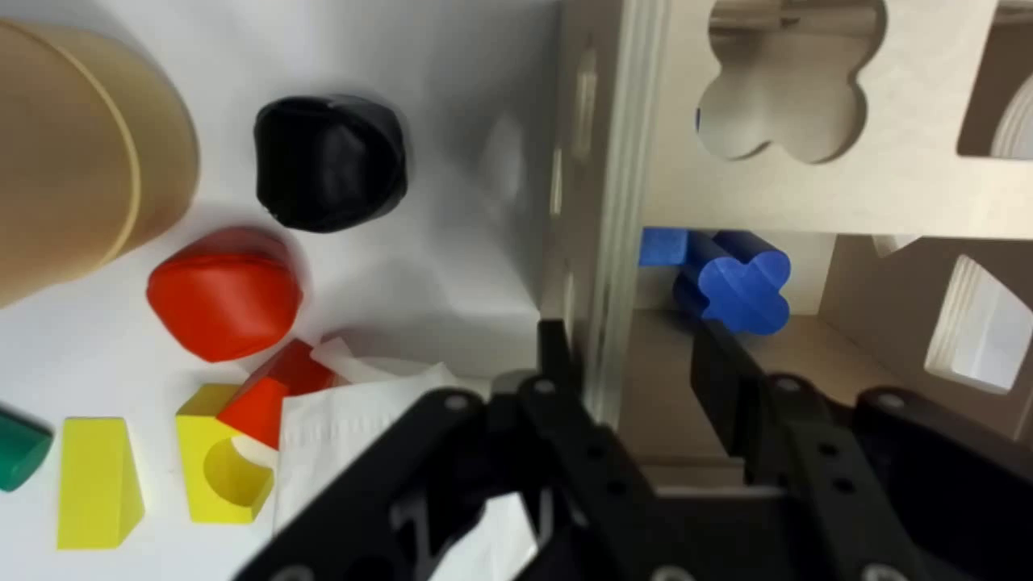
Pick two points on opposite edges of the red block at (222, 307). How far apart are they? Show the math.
Physical size ≈ 4.6 cm
Edge pixels: (222, 361), (224, 252)
Size in pixels = √((224 - 222)² + (361 - 252)²) = 109 px
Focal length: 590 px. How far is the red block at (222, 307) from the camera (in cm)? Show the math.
Depth = focal length · physical size / size in pixels = 590 · 4.6 / 109 = 24.9 cm
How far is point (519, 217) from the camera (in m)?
0.268
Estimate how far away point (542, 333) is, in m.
0.157
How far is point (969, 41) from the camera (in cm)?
11.7
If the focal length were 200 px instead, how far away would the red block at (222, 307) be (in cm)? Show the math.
Depth = focal length · physical size / size in pixels = 200 · 4.6 / 109 = 8.4 cm
